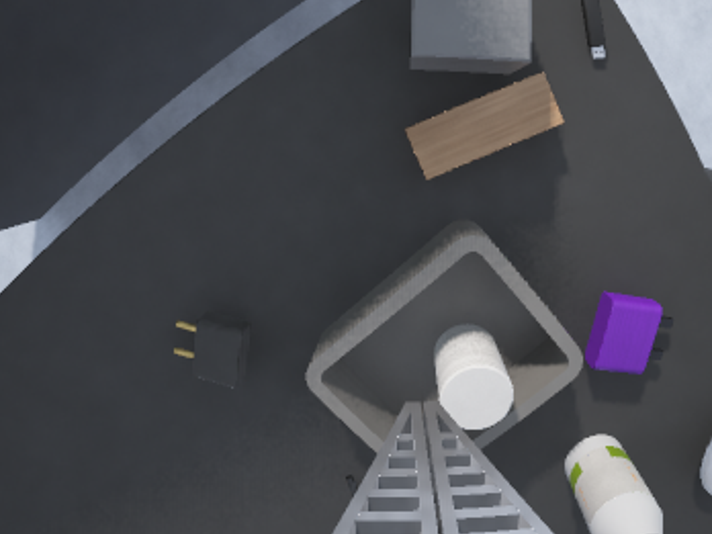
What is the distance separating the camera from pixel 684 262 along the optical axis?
0.955 feet

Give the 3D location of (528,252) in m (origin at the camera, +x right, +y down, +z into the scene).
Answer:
(0.102, -0.008, 0.299)

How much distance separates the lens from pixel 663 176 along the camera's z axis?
11.00 inches

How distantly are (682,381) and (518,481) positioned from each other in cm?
13.5

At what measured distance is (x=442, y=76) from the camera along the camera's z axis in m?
0.279

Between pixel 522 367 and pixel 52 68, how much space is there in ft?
2.522

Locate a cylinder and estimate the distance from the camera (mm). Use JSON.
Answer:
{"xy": [471, 377], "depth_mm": 254}

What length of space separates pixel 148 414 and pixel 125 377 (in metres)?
0.031

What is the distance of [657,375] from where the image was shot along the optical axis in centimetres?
31.1

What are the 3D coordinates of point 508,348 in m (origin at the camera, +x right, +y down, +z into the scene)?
(0.093, 0.051, 0.312)

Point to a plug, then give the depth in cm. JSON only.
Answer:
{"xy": [594, 23], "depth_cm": 25.6}

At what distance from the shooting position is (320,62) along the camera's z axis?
28.3 centimetres

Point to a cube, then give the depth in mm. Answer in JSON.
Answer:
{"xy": [471, 9], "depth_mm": 217}

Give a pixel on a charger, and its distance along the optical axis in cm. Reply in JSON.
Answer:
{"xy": [625, 334], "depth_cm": 28.4}

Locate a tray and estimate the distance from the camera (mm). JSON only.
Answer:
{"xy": [418, 330], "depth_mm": 314}

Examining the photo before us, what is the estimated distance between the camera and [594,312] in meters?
0.304

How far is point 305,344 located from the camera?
327 mm

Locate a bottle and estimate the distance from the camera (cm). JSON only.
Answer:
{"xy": [618, 510], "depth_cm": 25.3}

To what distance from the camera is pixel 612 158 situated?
0.280m

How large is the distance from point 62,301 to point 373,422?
0.232m
